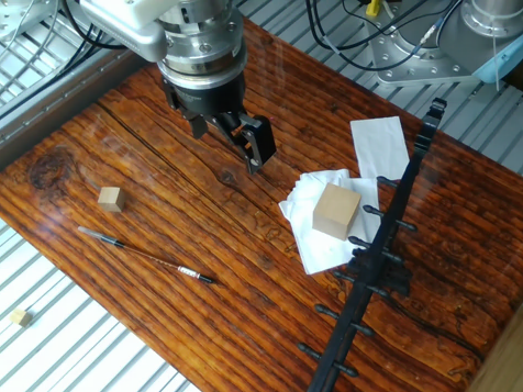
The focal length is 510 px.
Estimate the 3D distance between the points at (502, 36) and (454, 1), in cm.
12.1
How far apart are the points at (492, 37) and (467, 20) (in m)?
0.051
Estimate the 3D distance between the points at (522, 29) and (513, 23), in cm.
2.4
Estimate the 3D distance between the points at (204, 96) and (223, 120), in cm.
5.6
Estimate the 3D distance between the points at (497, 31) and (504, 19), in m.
0.025
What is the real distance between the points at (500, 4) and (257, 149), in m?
0.476
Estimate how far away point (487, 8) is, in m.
0.795
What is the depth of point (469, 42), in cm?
86.4
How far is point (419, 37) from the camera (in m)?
0.974
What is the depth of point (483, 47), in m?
0.854
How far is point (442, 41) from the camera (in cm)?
92.1
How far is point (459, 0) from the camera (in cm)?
88.9
